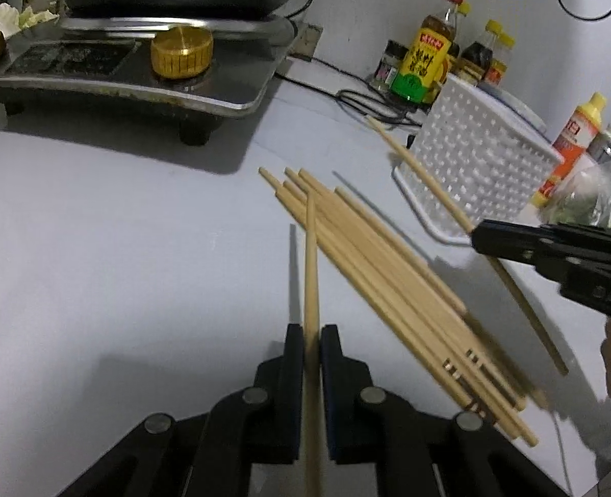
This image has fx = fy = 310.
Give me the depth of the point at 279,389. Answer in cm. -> 8.4 cm
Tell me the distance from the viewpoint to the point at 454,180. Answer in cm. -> 22.2 cm
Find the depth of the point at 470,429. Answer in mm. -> 61 mm
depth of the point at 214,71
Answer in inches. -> 6.7 in
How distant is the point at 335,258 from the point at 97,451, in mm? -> 164 mm
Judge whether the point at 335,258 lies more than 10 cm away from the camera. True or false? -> true
